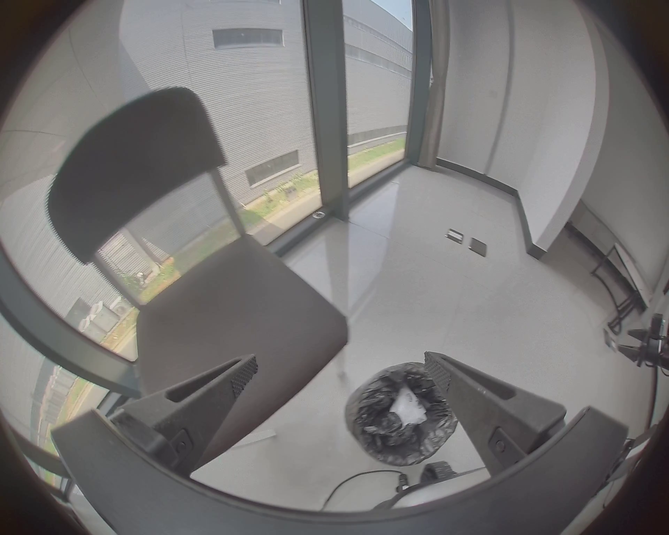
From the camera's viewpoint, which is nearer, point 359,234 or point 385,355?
point 385,355

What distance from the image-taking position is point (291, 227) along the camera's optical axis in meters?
1.04

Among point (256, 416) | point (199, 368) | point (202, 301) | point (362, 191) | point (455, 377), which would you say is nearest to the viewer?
point (455, 377)

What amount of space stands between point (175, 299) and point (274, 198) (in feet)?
2.33

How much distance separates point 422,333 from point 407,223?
0.75 m

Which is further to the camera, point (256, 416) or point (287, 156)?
point (287, 156)

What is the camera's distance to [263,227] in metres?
0.90

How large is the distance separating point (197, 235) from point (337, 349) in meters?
0.76

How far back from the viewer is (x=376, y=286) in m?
0.83

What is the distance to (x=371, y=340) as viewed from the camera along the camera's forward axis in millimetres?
665

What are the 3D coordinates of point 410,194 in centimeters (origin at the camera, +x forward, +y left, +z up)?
(140.1, -64.5, 63.2)

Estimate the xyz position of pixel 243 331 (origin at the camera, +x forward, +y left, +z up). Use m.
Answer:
(0.256, 0.143, -0.099)

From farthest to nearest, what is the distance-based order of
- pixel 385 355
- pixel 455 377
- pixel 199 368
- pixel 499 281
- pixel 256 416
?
pixel 499 281, pixel 385 355, pixel 199 368, pixel 256 416, pixel 455 377

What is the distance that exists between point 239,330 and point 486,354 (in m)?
0.88

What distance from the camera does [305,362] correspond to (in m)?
0.23

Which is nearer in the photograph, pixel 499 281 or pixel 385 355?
pixel 385 355

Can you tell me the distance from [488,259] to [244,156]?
4.639 ft

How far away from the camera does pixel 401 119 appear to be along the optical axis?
4.777 ft

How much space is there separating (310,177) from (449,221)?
100.0 centimetres

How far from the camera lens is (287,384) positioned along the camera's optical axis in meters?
0.21

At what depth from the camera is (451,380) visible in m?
0.06

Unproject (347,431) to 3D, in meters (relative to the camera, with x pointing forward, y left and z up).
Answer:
(0.460, -0.041, -0.532)

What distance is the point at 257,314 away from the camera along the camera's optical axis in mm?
276
